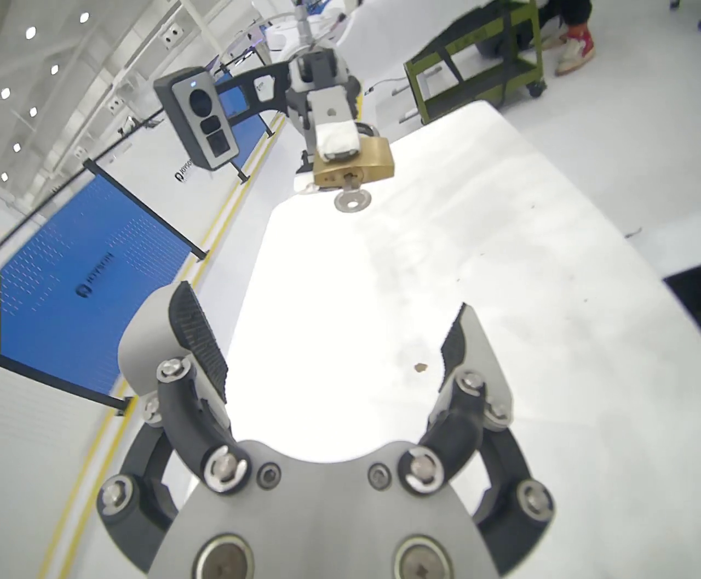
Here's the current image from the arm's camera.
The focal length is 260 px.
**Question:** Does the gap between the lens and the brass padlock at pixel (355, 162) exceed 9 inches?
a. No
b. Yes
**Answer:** a

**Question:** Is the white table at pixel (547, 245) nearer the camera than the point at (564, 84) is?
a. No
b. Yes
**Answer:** b

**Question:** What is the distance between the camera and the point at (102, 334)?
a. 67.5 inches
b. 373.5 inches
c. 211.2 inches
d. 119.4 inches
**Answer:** a

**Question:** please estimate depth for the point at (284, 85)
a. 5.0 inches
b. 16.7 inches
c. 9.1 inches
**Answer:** c

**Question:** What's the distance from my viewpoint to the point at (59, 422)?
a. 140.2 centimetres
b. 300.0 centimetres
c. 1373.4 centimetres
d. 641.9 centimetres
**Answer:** a

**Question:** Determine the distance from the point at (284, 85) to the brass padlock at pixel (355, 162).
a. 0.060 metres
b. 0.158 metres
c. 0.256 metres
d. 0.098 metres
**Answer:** b

